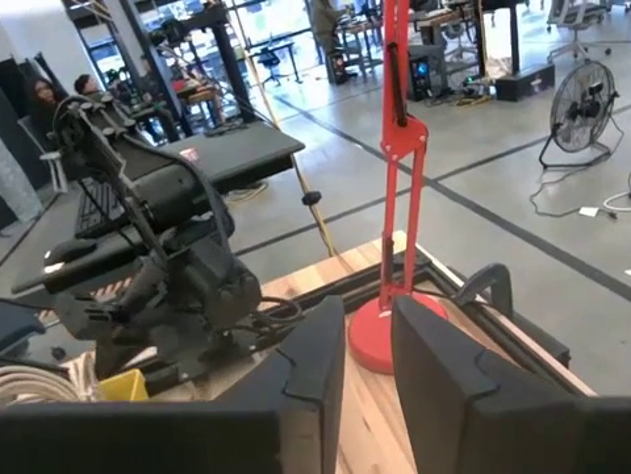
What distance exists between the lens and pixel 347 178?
11.460 feet

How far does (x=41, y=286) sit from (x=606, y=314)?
6.152 ft

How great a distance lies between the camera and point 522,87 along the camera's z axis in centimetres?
401.3

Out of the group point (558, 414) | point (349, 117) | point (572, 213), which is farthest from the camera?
point (349, 117)

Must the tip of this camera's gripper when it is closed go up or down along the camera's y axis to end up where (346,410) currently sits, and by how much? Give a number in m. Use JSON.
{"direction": "down", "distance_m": 0.198}

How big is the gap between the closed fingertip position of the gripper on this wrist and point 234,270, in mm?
315

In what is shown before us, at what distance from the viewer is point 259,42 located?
5.45 metres

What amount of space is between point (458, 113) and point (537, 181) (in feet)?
5.75

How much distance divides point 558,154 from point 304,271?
2.70 metres

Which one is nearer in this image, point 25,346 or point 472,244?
point 25,346

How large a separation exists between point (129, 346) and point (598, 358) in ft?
5.13

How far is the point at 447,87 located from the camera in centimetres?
486.1

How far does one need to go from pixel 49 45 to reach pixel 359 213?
4613mm

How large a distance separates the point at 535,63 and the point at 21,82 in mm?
5786

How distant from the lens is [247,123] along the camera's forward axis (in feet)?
4.98

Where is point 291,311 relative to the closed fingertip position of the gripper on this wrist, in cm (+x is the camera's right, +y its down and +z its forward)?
(-5.4, 10.6, 61.2)

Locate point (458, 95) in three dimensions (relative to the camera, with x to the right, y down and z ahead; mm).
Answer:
(1592, -1576, 4701)

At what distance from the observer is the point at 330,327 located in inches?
3.28

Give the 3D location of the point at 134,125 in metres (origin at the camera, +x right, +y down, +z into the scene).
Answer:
(-0.203, -0.125, 0.486)

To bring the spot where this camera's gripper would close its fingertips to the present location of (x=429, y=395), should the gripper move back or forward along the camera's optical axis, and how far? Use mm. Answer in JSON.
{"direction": "back", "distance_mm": 28}

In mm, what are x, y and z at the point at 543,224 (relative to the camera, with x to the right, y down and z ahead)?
(1208, -67, 2212)

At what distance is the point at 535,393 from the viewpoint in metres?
0.06

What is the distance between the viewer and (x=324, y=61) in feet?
19.84

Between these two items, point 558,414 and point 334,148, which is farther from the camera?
point 334,148

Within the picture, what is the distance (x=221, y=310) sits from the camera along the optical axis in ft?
1.36

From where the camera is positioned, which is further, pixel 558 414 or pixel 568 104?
pixel 568 104

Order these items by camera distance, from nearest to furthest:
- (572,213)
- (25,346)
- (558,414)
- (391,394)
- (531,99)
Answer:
(558,414) → (391,394) → (25,346) → (572,213) → (531,99)
